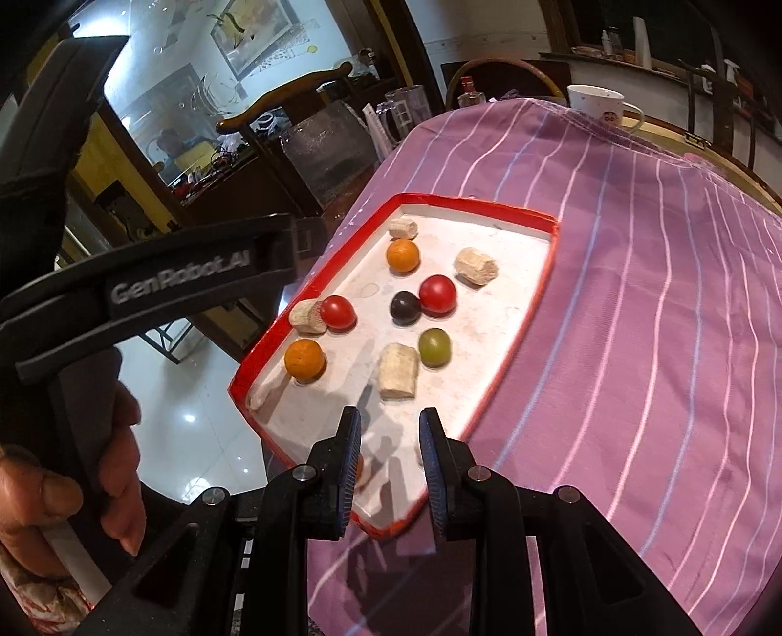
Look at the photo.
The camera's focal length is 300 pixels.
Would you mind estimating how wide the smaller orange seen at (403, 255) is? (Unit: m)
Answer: 0.033 meters
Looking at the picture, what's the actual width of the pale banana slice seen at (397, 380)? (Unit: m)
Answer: 0.028 meters
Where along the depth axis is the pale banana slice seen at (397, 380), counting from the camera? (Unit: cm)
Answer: 20.6 centimeters
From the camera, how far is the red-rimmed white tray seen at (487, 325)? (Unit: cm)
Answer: 23.2 centimeters
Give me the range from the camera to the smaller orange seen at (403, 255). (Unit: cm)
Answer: 27.9 centimeters
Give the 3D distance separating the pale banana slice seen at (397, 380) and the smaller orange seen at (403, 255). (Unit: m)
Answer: 0.131 meters
